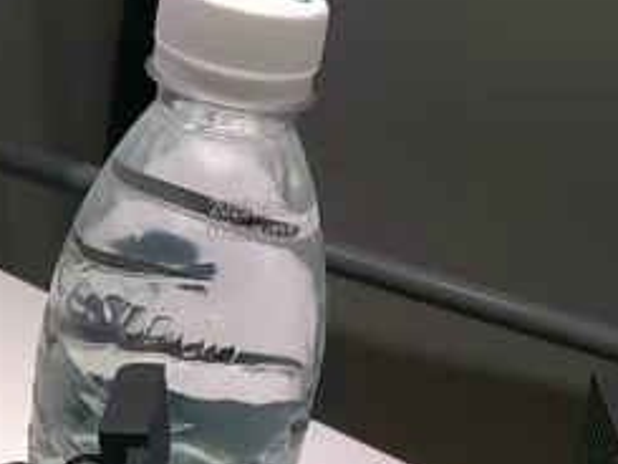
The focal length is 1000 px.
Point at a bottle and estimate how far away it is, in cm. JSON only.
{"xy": [192, 324], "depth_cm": 18.4}
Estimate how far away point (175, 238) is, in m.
0.183
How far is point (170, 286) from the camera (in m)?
0.184
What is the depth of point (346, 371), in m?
0.973
